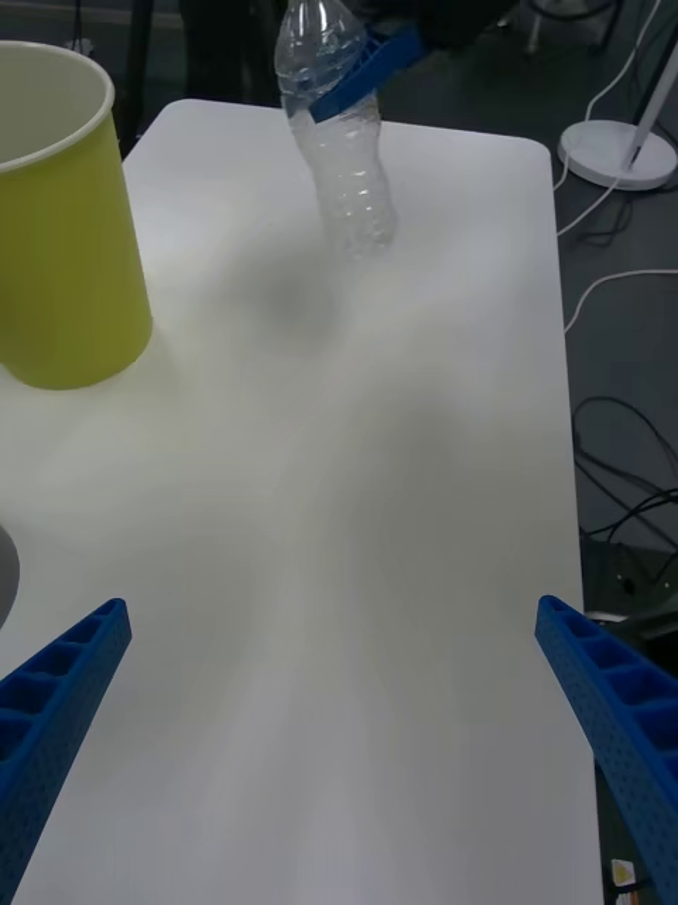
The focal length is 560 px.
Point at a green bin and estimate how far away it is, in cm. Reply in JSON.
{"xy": [65, 269], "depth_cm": 44.0}
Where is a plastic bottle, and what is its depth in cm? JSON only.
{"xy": [348, 171], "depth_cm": 41.0}
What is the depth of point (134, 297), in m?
0.530
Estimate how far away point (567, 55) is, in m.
2.842
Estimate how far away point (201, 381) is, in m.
0.552
